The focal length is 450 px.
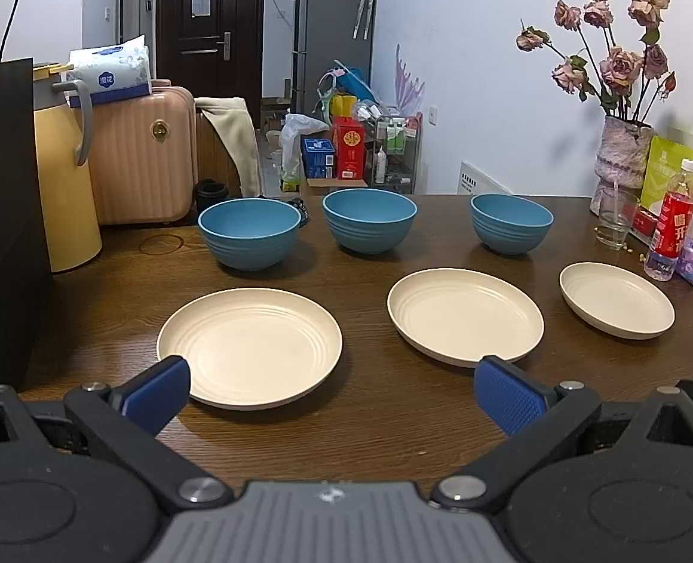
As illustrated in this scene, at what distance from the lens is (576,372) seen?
47.4 cm

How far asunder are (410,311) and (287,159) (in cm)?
209.2

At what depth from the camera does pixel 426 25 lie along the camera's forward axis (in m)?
1.995

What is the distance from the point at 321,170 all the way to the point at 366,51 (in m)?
1.279

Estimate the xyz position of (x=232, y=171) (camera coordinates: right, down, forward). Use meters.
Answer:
(-0.260, -0.249, 0.974)

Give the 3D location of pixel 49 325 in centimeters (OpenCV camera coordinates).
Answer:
(-38.5, 6.3, 48.7)

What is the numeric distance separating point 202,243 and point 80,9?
2.140 metres

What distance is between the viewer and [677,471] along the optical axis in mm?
56

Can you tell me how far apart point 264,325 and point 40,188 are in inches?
14.88

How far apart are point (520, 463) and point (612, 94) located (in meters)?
1.065

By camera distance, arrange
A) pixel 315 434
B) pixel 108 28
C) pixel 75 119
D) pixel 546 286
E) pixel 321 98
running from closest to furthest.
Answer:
pixel 315 434, pixel 75 119, pixel 546 286, pixel 108 28, pixel 321 98

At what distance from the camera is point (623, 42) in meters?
0.857

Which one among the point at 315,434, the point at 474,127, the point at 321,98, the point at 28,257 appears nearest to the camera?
the point at 315,434

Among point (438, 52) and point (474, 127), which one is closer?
point (474, 127)

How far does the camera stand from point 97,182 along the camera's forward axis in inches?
26.33

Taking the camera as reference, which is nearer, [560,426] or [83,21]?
[560,426]

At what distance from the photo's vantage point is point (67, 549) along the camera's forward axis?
4.2cm

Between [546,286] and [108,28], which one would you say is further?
[108,28]

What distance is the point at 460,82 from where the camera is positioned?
1775 mm

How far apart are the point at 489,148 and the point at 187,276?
54.42 inches

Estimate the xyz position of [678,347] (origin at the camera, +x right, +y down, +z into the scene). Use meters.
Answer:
(0.478, 0.103, 0.511)

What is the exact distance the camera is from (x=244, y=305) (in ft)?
1.762

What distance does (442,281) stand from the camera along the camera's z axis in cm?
61.3
